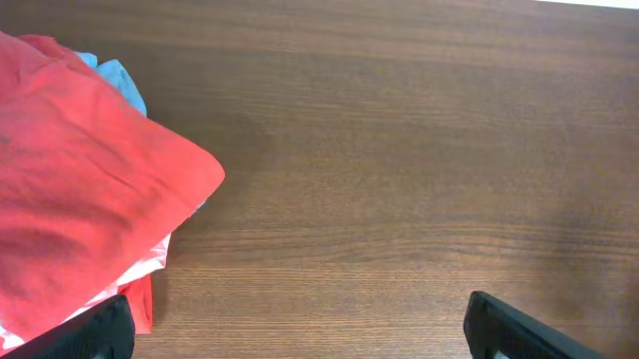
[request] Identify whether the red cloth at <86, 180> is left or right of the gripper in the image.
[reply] Easy: left.
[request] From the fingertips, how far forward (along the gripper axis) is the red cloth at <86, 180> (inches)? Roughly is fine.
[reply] Looks like 6 in.
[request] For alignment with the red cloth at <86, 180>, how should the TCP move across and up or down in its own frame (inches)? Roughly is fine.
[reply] The gripper should go 6 in left and 1 in down.
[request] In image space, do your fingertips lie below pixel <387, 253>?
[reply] Yes.
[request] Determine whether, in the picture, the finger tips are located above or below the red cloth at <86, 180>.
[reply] In the picture, the finger tips are below the red cloth at <86, 180>.
